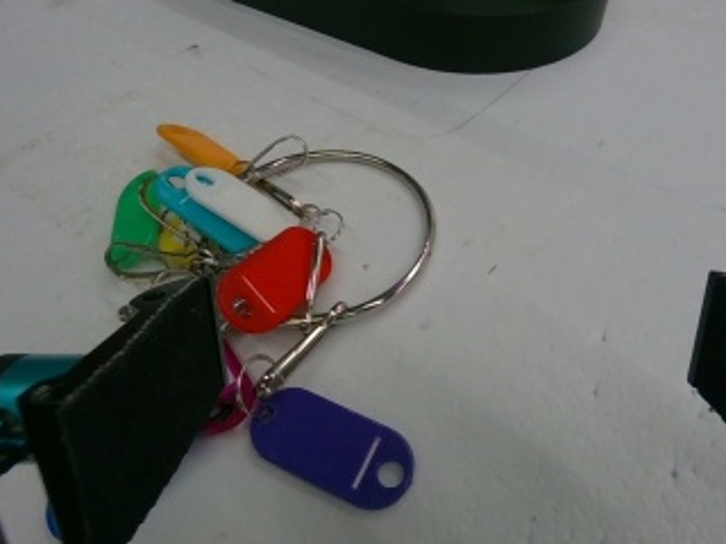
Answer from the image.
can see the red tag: yes
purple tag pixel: (334, 445)
